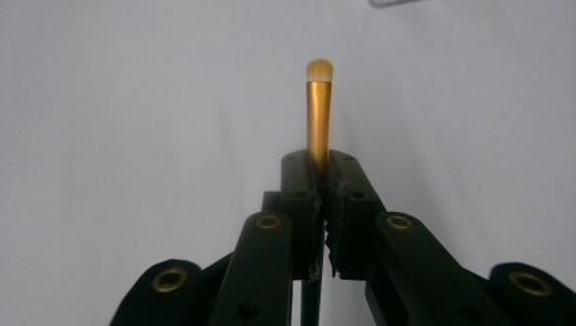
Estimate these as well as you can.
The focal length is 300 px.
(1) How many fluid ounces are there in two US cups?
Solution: 16 fluid ounces
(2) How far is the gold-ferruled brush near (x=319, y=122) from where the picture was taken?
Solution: 3.3 inches
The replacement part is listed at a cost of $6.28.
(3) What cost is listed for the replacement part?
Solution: The replacement part is listed at $6.28.
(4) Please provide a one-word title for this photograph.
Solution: Brush
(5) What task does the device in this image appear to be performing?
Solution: Gripping a slender object
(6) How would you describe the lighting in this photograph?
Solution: The lighting is rather dim and slightly uneven, giving the pale background a greyish cast.
